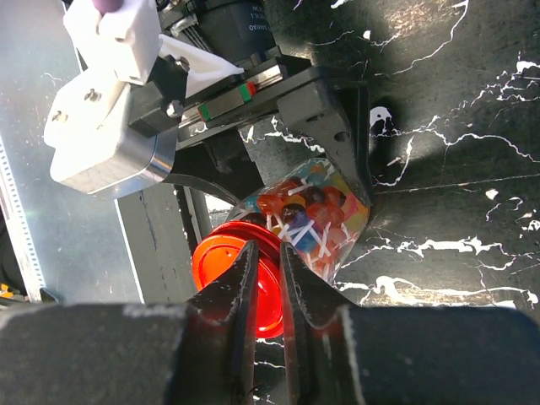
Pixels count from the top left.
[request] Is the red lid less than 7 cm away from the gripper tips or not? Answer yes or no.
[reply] yes
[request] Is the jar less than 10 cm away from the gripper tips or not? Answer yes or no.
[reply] yes
